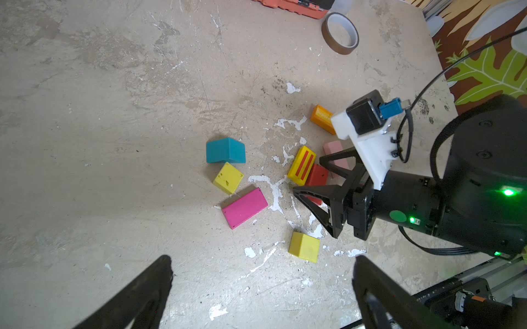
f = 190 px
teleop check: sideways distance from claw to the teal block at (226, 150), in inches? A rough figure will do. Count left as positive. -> 2
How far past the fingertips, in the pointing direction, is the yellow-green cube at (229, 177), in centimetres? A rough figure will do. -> 15
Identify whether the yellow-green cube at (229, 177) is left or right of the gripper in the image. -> left
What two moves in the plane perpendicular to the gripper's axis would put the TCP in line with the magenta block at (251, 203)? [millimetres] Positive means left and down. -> 13, 78
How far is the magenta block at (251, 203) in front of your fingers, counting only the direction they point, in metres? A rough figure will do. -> 0.15
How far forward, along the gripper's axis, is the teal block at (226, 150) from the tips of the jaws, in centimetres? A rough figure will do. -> 17
